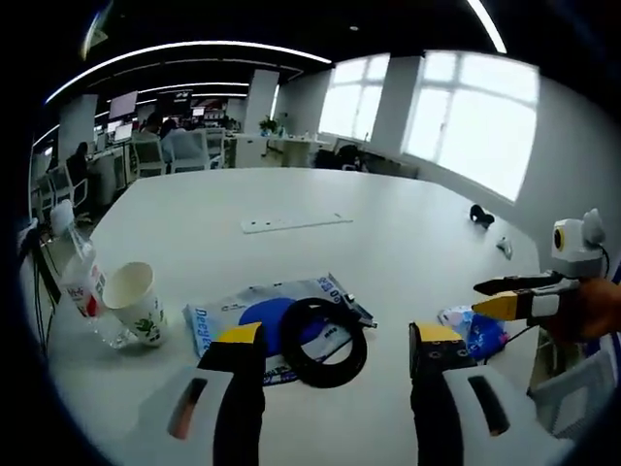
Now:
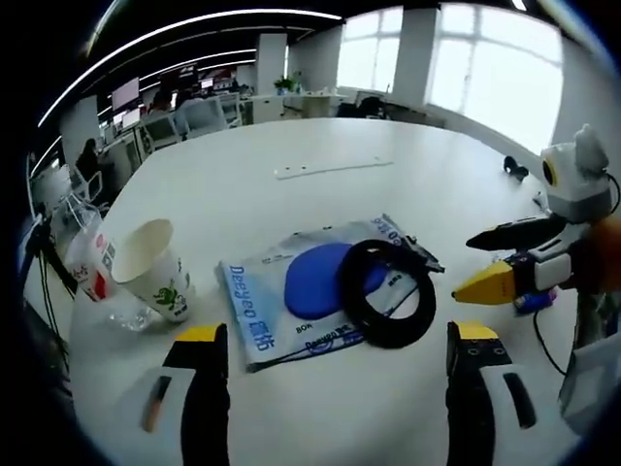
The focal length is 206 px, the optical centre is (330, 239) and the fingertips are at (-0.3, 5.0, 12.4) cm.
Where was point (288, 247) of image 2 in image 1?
[243, 298]
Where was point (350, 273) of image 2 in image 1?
[290, 325]
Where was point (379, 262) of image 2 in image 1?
[318, 317]
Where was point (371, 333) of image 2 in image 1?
[303, 374]
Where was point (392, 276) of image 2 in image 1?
[328, 329]
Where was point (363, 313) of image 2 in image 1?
[299, 358]
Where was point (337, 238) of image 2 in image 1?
[284, 294]
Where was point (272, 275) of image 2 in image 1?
[228, 320]
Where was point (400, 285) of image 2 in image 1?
[334, 337]
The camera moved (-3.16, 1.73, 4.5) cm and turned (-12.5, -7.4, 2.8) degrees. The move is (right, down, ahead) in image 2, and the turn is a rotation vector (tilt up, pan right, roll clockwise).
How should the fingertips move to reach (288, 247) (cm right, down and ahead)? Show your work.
Same point in image 1: (243, 298)
Lens distortion: too large to triangulate
Estimated depth ≈ 22.5 cm
Right of the camera = (x − centre x) × depth ÷ focal length = (288 − 330) × 22.5 ÷ 206 = -4.6 cm
Down from the camera = (y − centre y) × depth ÷ focal length = (247 − 239) × 22.5 ÷ 206 = 0.9 cm
From the fingertips = (right, down, depth) − fingertips = (-4.6, 0.9, 22.5) − (-0.3, 5.0, 12.4) = (-4.3, -4.1, 10.1) cm
Between the fingers? no
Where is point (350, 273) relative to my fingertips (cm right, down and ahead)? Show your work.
Same point in image 1: (290, 325)
Lens distortion: too large to triangulate
Estimated depth ≈ 18.8 cm
Right of the camera = (x − centre x) × depth ÷ focal length = (350 − 330) × 18.8 ÷ 206 = 1.8 cm
Down from the camera = (y − centre y) × depth ÷ focal length = (273 − 239) × 18.8 ÷ 206 = 3.1 cm
From the fingertips = (right, down, depth) − fingertips = (1.8, 3.1, 18.8) − (-0.3, 5.0, 12.4) = (2.1, -1.9, 6.4) cm
Between the fingers? no
